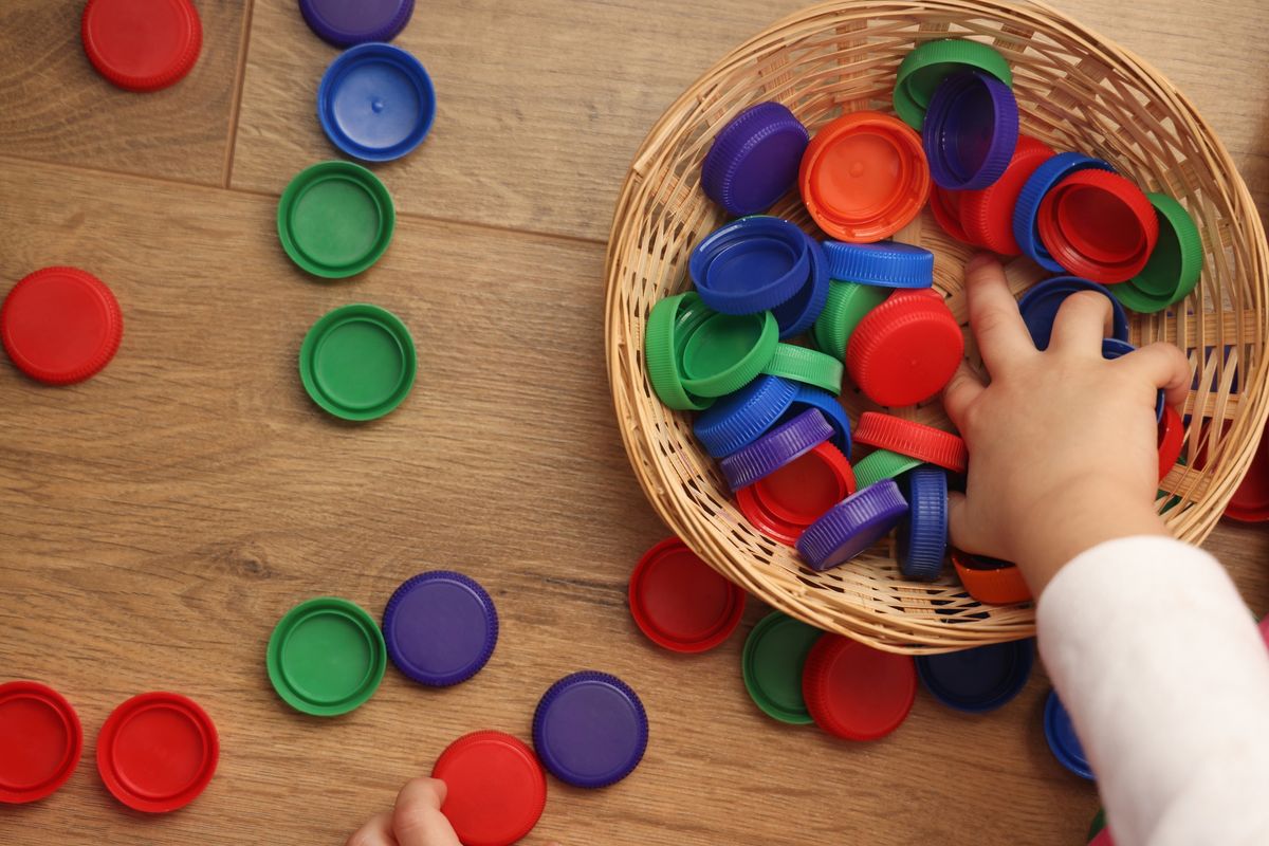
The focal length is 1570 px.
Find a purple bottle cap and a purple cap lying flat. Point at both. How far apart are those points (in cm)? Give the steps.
Purple bottle cap: at (590, 730), depth ≈ 52.7 cm
Purple cap lying flat: at (775, 447), depth ≈ 48.4 cm
Offset in the image plane ≈ 11.2 cm
Depth offset = 52.7 - 48.4 = 4.3 cm
Total distance = sqrt(offset in the image plane^2 + depth offset^2) = sqrt(11.2^2 + 4.3^2) = 12.0 cm
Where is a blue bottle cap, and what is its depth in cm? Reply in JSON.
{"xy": [440, 628], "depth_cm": 52.7}
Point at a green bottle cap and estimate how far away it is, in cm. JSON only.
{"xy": [326, 657], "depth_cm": 52.9}
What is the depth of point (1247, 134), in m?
0.543
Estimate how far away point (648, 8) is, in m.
0.540
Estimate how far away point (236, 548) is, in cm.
53.4
